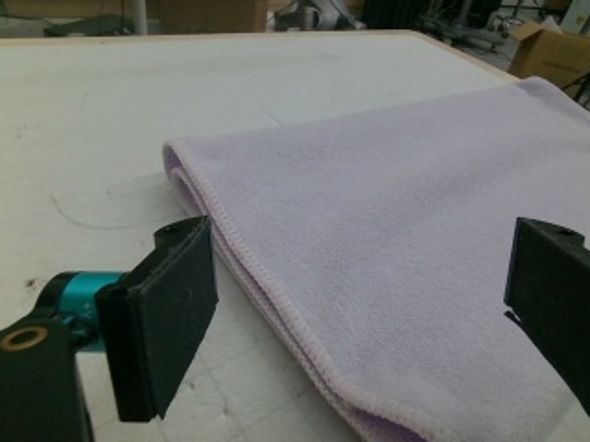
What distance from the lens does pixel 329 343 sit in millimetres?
146

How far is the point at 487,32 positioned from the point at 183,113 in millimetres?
3928

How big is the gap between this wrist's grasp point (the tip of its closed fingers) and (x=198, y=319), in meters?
0.05

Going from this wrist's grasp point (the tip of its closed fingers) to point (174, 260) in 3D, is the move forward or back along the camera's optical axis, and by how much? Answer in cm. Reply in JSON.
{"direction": "back", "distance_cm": 3.4}

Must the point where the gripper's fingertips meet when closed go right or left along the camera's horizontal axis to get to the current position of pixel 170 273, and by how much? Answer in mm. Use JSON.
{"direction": "left", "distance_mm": 41}

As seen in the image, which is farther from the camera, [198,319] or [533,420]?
[533,420]

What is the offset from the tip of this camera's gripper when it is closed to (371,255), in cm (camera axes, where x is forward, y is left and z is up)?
(7.3, -1.8, -0.8)

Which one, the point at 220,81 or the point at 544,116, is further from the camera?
the point at 544,116

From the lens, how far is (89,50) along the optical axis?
0.33m

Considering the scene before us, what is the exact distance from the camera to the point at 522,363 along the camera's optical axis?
15.6 centimetres

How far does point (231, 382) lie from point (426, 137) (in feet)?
0.70

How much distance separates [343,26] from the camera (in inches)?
92.80

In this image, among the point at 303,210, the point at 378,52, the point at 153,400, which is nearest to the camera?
the point at 153,400

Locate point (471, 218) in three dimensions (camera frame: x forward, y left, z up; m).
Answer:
(0.221, -0.101, 0.002)

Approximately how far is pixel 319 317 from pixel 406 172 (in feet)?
0.40

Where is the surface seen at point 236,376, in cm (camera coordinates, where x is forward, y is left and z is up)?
(13.9, 2.0, -5.4)

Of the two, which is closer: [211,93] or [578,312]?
[578,312]

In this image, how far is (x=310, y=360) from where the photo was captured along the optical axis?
134 millimetres

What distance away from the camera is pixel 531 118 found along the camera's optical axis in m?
0.35

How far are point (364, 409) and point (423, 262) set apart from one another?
0.10 meters

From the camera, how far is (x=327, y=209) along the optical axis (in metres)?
0.20

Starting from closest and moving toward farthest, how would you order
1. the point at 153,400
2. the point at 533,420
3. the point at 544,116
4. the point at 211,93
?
the point at 153,400 < the point at 533,420 < the point at 211,93 < the point at 544,116

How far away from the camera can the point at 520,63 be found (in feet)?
8.14

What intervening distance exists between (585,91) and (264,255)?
295.9 centimetres

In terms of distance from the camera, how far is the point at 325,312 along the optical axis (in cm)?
15.6

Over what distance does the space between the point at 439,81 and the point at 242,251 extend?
34.0 centimetres

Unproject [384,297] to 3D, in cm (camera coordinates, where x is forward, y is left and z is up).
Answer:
(16.9, -3.9, -3.3)
